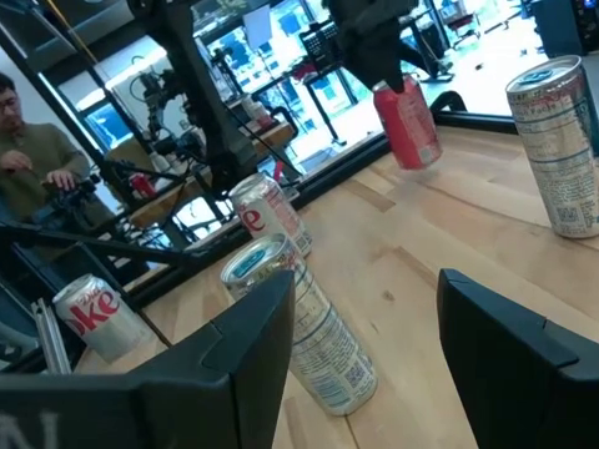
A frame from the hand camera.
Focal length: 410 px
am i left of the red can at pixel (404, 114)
yes
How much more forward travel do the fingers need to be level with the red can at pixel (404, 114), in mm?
442 mm
